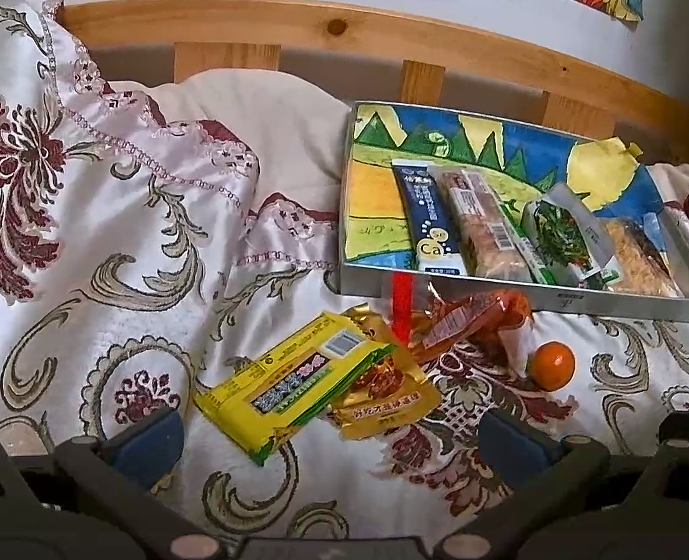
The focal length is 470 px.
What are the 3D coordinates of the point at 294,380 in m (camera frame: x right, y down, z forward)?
(-0.027, 0.055, 0.249)

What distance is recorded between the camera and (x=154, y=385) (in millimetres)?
209

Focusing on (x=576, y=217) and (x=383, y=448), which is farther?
(x=576, y=217)

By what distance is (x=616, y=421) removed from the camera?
261 mm

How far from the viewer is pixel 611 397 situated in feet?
0.921

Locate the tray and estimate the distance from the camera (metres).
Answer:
(634, 301), 0.340 metres

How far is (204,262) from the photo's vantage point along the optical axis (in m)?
0.290

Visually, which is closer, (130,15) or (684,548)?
(684,548)

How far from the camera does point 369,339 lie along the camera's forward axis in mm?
277

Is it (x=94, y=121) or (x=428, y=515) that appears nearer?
(x=428, y=515)

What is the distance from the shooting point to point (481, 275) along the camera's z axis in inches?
13.76

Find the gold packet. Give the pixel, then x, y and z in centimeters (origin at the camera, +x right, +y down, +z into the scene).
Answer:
[385, 398], at (2.4, 6.9, 26.4)

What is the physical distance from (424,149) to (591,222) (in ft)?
0.680

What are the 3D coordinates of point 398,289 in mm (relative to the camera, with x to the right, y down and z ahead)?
(37, 7, 322)

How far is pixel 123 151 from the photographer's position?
332 mm

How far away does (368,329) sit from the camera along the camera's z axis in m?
0.308

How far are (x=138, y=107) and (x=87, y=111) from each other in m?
0.047

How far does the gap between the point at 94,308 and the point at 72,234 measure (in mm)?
96

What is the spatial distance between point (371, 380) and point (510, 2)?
1.718 feet
